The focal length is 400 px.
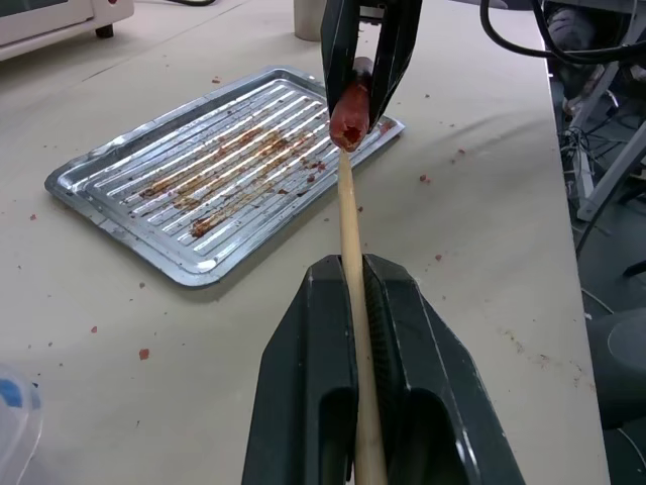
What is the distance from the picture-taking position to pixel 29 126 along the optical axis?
308 mm

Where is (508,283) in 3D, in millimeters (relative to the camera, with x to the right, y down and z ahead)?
(107, 22, 227)

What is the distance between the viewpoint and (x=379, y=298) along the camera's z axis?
7.6 centimetres

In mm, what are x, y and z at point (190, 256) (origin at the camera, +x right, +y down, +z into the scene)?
(-72, 6, 217)

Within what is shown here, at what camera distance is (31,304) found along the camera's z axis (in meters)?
0.198

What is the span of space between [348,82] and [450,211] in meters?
0.138

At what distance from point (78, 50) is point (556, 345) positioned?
0.502 metres

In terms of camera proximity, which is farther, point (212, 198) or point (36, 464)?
point (212, 198)

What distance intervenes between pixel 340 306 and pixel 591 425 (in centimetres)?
16.8

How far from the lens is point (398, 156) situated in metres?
0.315

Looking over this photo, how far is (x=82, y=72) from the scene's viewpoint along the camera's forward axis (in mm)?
381

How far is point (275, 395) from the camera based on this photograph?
2.40 inches

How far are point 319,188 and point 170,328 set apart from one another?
0.124 m

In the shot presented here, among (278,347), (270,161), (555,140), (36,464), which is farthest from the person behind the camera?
(555,140)

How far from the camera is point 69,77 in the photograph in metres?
0.372

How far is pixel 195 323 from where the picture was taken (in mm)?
196

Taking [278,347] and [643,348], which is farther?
[643,348]

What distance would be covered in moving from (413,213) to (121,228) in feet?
0.586

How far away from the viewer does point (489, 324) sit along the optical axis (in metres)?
0.207

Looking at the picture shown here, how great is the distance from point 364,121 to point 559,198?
0.207 m

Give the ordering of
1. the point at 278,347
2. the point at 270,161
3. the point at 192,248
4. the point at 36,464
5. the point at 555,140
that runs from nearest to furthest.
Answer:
the point at 278,347 → the point at 36,464 → the point at 192,248 → the point at 270,161 → the point at 555,140

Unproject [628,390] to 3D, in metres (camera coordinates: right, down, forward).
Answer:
(0.254, 0.121, 0.326)

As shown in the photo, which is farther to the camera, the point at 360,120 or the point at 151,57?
the point at 151,57
